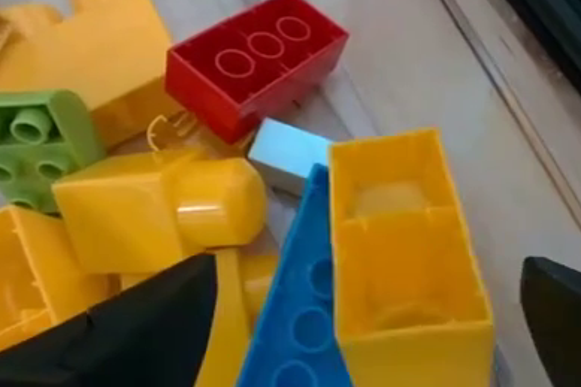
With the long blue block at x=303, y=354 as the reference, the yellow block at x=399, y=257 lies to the right in the picture.
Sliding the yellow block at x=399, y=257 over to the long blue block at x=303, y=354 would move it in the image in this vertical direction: down.
